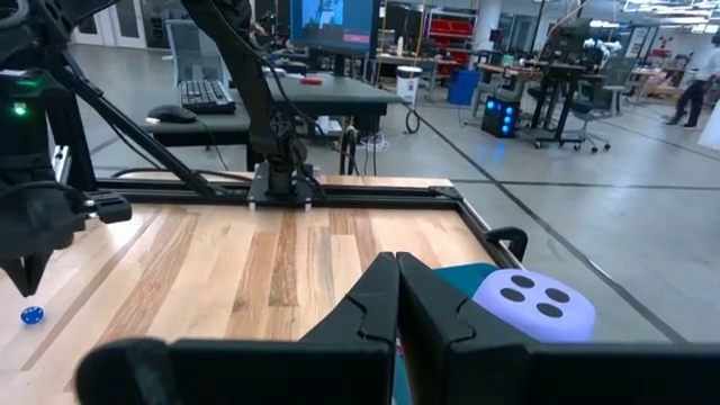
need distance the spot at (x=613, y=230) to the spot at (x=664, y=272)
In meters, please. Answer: Close to 0.51 m.
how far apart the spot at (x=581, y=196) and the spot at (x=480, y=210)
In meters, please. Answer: 1.11 m
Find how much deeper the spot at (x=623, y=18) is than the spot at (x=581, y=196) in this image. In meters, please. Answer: Close to 1.71 m.
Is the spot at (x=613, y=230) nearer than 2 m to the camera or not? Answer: No.
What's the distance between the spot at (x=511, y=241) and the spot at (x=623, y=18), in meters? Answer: Just about 5.95 m.
